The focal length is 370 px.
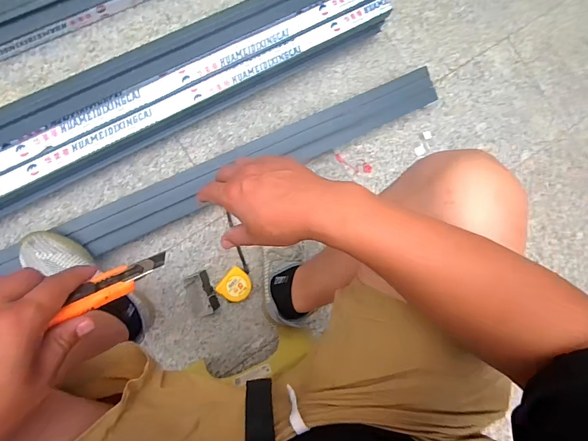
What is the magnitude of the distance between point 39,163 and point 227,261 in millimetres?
424

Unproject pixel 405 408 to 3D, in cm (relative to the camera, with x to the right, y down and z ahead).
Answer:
(12.2, 20.9, 42.0)

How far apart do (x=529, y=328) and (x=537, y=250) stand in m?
0.801

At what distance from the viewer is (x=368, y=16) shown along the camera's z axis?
845mm

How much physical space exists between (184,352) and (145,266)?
1.686 feet

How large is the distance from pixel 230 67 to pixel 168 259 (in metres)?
0.438

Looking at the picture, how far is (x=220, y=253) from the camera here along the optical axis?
2.694ft

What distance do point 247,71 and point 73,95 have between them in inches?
15.05

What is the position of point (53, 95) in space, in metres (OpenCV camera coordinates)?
(-0.519, -0.268, 0.748)

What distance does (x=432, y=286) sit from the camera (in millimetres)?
316

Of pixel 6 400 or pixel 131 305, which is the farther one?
pixel 131 305

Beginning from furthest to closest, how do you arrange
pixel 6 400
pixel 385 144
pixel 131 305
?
pixel 385 144
pixel 131 305
pixel 6 400

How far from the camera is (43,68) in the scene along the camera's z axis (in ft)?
2.541

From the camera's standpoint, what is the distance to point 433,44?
0.979 metres

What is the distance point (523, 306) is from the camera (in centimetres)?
29.5

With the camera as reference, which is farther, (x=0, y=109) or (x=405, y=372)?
(x=0, y=109)

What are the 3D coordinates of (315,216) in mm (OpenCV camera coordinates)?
(19, -4, 339)

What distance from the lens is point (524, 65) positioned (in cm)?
103.1

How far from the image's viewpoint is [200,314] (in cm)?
79.5

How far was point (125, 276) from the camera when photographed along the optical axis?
0.336 m

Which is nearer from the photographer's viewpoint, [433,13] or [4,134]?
[4,134]

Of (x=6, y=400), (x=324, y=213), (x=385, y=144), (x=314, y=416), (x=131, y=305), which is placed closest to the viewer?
(x=6, y=400)

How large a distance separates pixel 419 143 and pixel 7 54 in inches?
38.37
